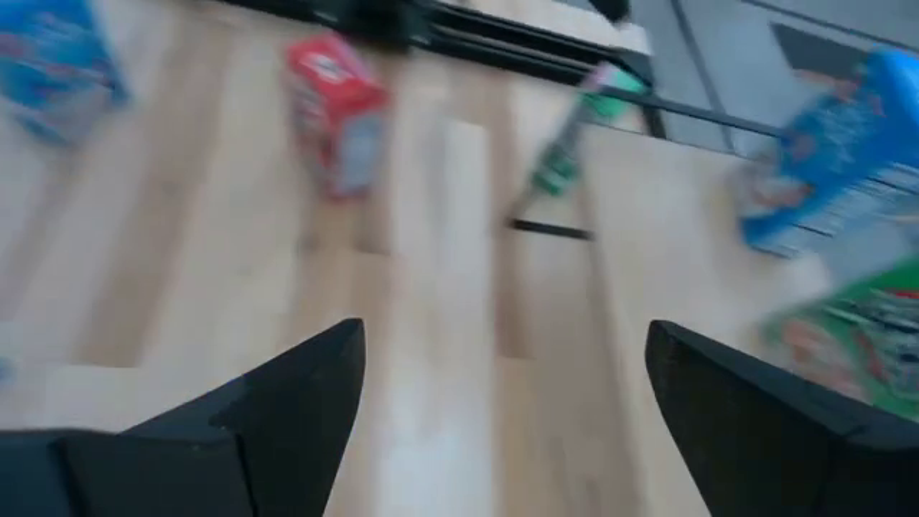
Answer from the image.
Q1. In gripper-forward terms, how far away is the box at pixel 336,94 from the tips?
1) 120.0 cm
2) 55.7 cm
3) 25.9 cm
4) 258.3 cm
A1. 3) 25.9 cm

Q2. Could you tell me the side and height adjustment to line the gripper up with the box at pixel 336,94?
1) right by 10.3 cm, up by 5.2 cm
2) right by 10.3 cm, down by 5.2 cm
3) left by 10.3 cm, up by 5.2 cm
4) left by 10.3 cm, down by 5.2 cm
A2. 3) left by 10.3 cm, up by 5.2 cm

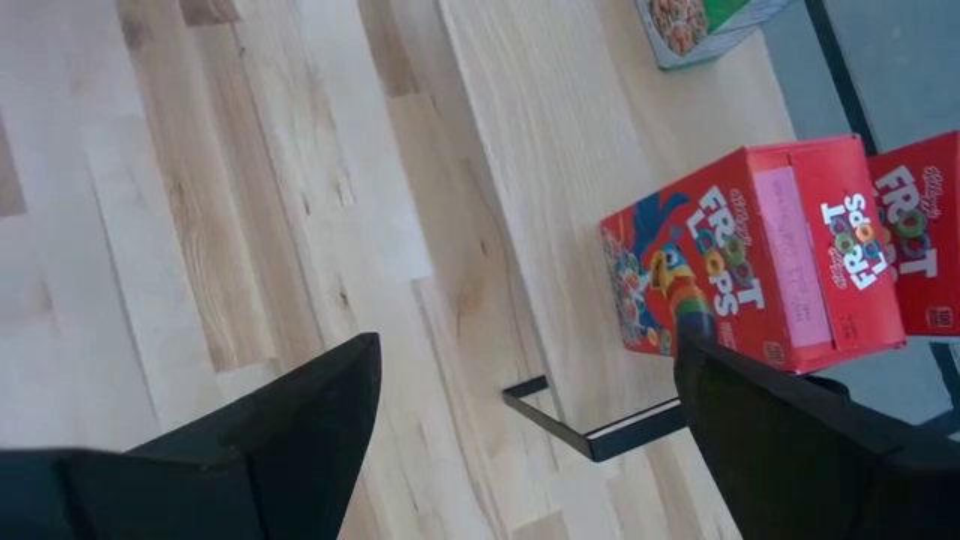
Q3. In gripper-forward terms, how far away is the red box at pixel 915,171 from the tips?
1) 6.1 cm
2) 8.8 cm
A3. 2) 8.8 cm

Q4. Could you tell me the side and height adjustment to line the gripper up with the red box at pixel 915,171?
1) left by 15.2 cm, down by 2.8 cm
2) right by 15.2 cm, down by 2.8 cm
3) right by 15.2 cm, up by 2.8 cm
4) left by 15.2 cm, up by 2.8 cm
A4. 3) right by 15.2 cm, up by 2.8 cm

